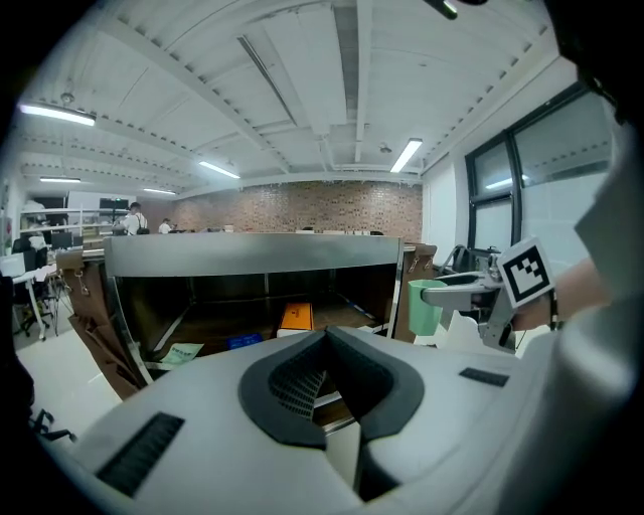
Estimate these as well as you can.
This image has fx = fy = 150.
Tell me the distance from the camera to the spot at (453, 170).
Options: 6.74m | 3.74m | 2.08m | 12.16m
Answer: 2.08m
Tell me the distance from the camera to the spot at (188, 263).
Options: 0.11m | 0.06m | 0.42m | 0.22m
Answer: 0.22m
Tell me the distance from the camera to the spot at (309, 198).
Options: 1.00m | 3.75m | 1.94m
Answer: 3.75m
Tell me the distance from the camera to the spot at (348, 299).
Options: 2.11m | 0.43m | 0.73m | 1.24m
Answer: 0.73m
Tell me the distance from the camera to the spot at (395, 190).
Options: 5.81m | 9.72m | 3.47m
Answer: 3.47m
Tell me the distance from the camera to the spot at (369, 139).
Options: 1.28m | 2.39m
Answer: 2.39m
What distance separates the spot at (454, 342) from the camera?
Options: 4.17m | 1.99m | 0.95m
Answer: 0.95m
